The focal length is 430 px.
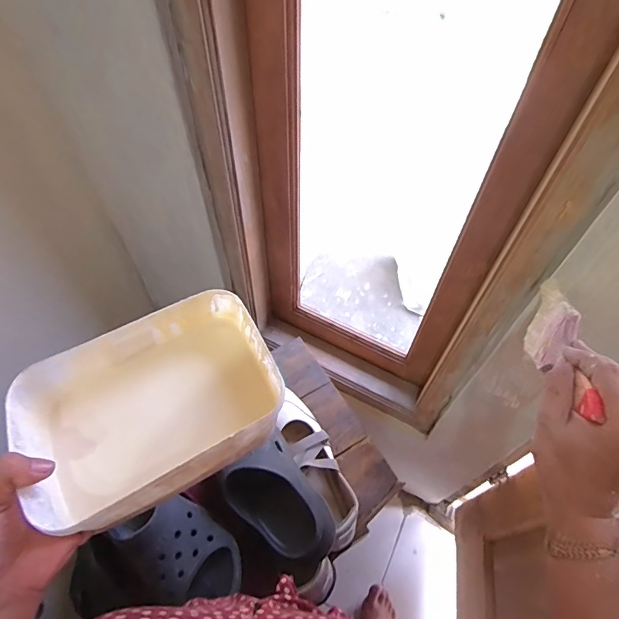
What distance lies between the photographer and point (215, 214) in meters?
0.70

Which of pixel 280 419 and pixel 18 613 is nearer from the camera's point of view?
pixel 18 613

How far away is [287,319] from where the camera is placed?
37.53 inches

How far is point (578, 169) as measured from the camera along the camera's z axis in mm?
379

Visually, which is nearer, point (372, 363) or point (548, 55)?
point (548, 55)

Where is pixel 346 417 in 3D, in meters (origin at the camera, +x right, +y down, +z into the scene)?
(0.063, 0.184, 0.742)

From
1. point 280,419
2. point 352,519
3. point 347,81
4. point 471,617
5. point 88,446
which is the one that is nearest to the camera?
point 88,446

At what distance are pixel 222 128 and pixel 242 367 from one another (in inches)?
13.37

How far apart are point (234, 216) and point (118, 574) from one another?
0.51m

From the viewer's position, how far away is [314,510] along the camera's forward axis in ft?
1.80

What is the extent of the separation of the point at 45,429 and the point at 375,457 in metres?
0.49

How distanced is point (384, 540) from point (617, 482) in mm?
990

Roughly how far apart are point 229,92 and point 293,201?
238 mm

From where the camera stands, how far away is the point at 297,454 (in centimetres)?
64.4

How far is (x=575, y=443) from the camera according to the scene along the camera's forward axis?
1.053 ft

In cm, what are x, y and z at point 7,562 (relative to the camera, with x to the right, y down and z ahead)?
(-20.6, 17.2, 29.3)

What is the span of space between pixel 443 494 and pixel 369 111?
4.019ft

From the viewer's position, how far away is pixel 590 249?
1.323 ft

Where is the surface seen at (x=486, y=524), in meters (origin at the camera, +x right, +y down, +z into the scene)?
(0.380, 0.461, 0.936)

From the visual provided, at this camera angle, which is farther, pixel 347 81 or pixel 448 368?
pixel 347 81

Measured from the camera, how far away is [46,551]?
31.6cm

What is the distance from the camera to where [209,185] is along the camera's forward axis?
0.65 m

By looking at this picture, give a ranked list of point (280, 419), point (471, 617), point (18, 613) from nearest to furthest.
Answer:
1. point (18, 613)
2. point (280, 419)
3. point (471, 617)
